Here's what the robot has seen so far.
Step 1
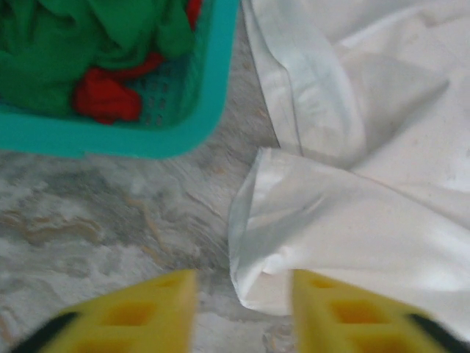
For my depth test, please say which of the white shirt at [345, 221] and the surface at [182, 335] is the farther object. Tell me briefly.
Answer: Probably the white shirt at [345, 221].
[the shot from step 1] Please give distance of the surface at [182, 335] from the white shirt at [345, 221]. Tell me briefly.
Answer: roughly 202 mm
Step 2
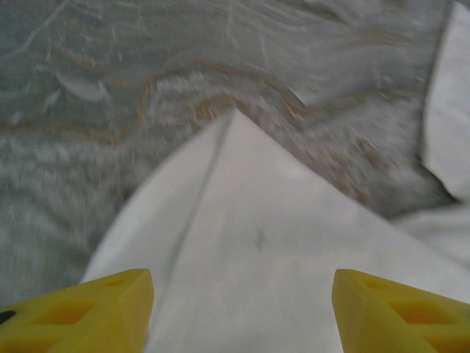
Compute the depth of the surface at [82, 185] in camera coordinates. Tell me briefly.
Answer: I'd estimate 181 mm.
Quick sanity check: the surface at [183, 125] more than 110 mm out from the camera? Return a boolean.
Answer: True
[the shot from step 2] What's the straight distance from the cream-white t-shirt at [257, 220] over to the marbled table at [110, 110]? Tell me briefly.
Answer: About 126 mm apart.
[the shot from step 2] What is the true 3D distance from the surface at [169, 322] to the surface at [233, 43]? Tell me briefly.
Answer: roughly 203 mm
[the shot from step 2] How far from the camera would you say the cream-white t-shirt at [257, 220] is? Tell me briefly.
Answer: Estimated at 211 mm.
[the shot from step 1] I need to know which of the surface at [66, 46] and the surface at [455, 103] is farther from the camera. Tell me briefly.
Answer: The more distant is the surface at [455, 103].
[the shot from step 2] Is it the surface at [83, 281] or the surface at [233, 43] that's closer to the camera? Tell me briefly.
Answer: The nearer one is the surface at [83, 281].
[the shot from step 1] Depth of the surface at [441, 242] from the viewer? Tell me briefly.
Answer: 256 mm or so.
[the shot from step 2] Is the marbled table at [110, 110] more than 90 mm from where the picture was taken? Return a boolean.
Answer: True
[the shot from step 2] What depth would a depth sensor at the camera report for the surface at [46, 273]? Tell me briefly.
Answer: I'd estimate 172 mm.
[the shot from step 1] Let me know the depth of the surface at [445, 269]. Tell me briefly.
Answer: It's 251 mm away.
